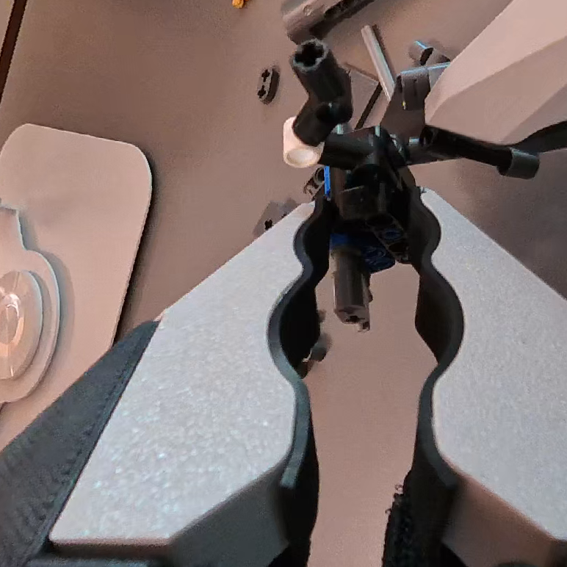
Of the point at (185, 75) and the point at (368, 510), the lower depth value goes to the point at (368, 510).
The point at (454, 200) sits 19.3 cm from the camera.
Of the point at (410, 242) and the point at (327, 446), the more remote from the camera is the point at (327, 446).
The camera's distance to the point at (272, 372) comes out to 8.5 cm.
The depth at the point at (466, 35) is 19.5 cm.
Going straight from the point at (327, 446) to the point at (368, 510) covers 2.7 cm.
